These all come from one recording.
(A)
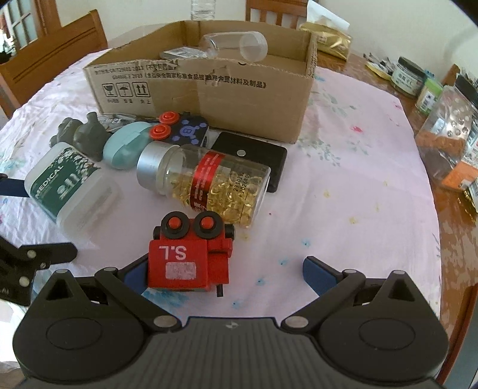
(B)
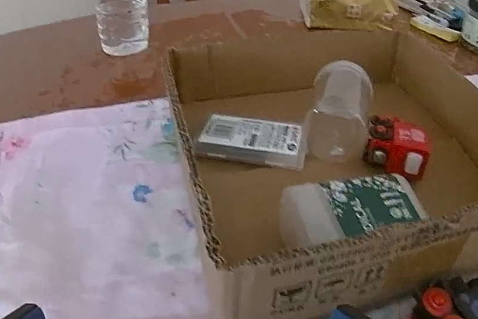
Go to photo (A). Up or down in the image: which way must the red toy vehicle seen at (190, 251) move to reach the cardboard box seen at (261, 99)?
up
